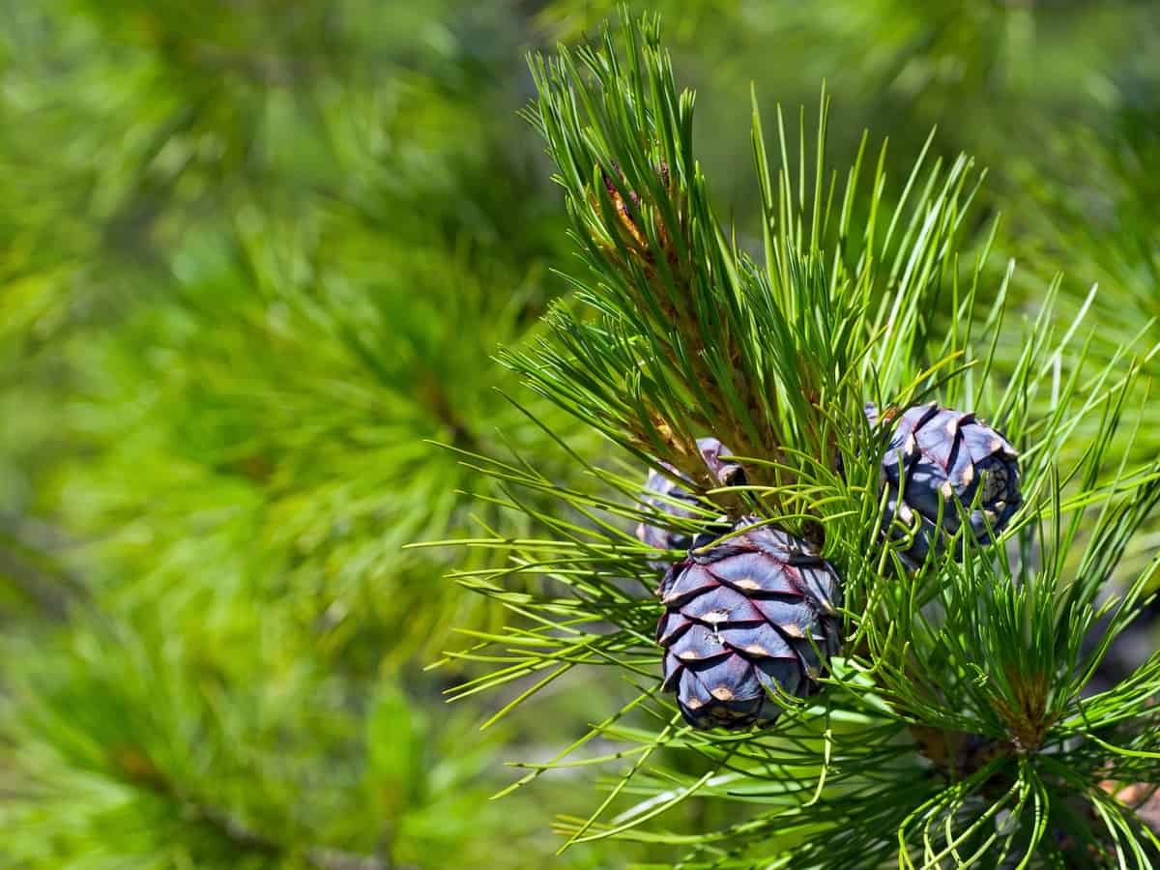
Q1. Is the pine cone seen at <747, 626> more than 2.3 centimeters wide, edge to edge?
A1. yes

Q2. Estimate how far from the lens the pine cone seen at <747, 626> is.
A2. Around 46.0 centimeters.

